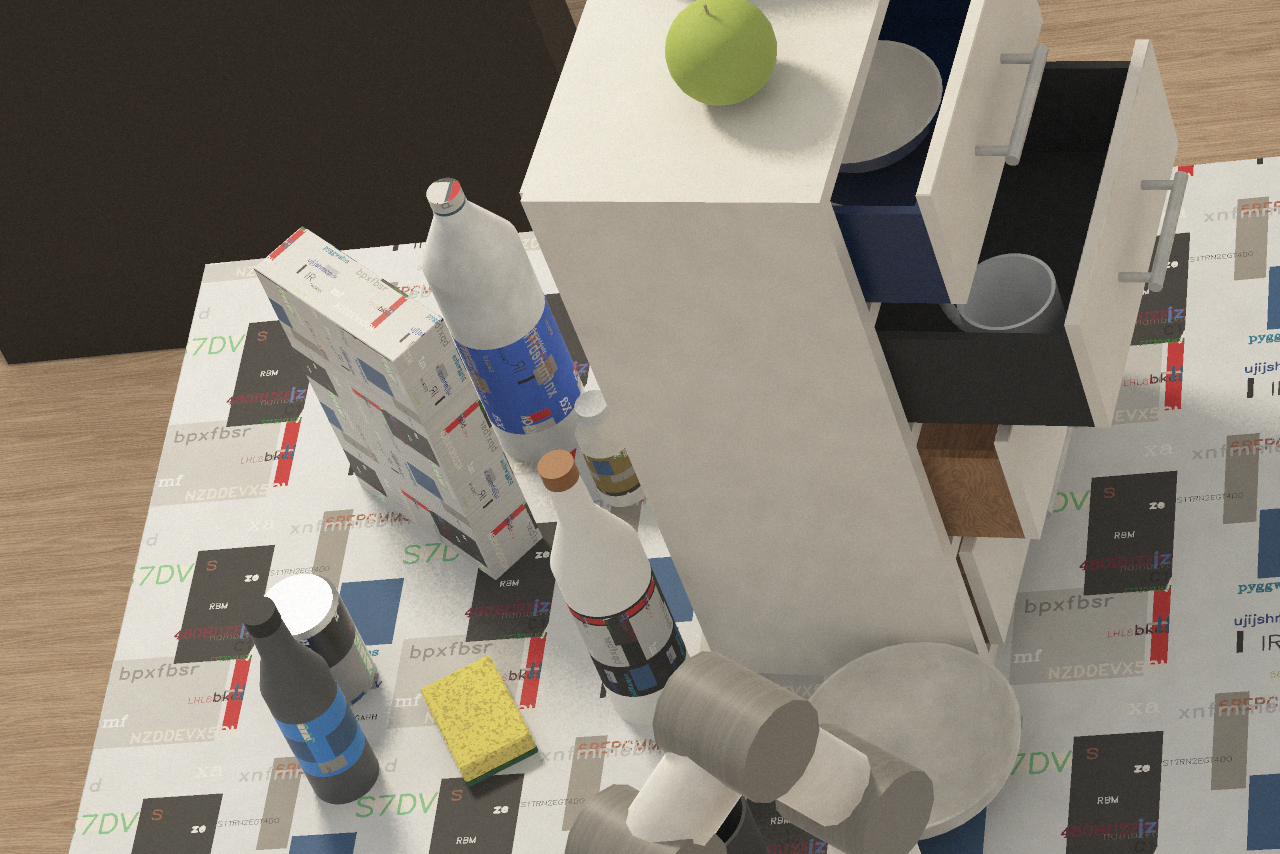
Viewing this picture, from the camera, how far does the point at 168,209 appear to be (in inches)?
205.17

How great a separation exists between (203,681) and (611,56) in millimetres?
799

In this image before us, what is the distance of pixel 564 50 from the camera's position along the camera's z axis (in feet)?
16.401

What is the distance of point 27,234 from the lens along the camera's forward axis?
17.299ft

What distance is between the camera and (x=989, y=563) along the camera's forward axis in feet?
12.384

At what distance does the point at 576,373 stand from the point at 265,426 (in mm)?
322

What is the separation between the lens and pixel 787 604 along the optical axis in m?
3.805

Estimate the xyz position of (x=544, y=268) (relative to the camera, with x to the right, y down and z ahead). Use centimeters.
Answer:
(-8.8, -14.6, 427.1)

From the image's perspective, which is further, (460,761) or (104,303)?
(104,303)

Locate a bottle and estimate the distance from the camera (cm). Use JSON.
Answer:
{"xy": [310, 709], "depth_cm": 383.0}

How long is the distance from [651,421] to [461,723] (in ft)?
1.298

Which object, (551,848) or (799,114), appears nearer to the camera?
(799,114)

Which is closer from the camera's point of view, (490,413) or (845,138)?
(845,138)

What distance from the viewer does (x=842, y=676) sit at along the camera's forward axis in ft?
12.469

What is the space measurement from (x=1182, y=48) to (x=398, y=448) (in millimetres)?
1598

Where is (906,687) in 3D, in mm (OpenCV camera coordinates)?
(219, 214, 3812)

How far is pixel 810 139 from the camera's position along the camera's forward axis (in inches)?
135.37

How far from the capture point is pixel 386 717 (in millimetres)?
3973
